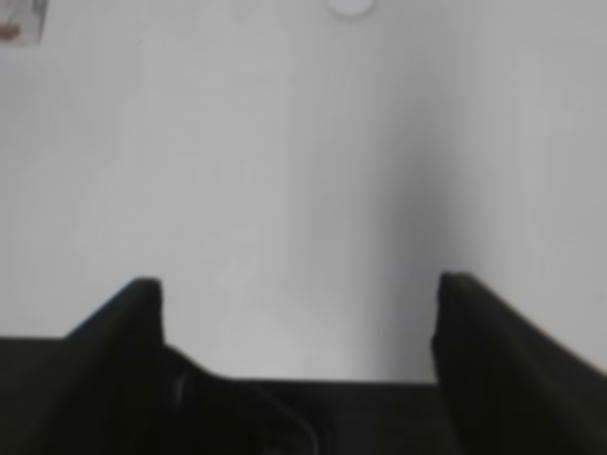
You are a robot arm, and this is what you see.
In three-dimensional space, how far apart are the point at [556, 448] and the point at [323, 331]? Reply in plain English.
I get 31.9 cm.
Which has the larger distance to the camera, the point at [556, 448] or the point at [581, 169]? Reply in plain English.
The point at [581, 169] is further away.
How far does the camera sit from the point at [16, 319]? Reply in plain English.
Estimated at 40.4 cm.
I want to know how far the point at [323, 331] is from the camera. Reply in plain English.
I'd estimate 38.6 cm.
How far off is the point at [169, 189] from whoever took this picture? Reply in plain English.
Roughly 40.2 cm.
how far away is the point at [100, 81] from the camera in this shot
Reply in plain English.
Maybe 40.9 cm.
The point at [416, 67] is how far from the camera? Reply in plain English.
Maybe 39.1 cm.
